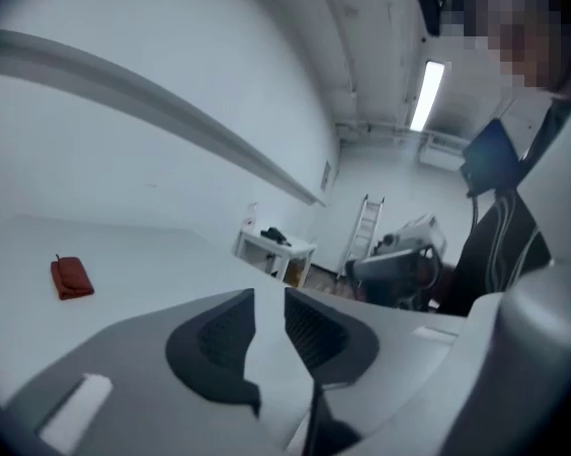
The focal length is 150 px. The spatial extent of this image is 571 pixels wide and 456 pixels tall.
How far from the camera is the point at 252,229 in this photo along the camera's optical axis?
149.0 cm

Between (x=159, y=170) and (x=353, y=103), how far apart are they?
2.623 m

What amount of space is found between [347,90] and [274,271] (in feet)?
9.511

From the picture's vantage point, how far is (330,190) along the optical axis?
3229 mm

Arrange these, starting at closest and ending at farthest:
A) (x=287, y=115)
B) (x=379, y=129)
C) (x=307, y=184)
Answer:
(x=287, y=115)
(x=307, y=184)
(x=379, y=129)

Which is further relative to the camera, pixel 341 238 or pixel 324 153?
pixel 341 238

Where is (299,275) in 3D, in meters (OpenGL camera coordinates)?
(0.200, -0.686, -2.161)

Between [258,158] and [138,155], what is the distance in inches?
37.62

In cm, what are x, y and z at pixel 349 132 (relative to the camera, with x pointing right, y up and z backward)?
(134.4, 192.1, -268.7)

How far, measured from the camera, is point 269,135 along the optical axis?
1.178 m

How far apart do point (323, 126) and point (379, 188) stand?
1.798 metres

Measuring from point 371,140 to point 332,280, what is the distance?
10.245 ft

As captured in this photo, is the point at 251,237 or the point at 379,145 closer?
the point at 251,237

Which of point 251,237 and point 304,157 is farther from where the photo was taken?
point 304,157

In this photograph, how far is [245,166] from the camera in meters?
1.240

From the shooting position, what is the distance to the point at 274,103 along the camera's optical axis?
109.6 cm

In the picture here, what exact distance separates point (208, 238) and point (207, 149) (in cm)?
67.3

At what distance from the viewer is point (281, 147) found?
136.7 centimetres

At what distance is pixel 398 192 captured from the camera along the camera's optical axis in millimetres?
2787

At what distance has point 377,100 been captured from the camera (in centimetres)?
182.8

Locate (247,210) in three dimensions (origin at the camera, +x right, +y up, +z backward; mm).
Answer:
(-365, 165, -1429)

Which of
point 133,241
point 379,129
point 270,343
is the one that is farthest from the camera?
point 379,129

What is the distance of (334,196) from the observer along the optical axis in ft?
10.901
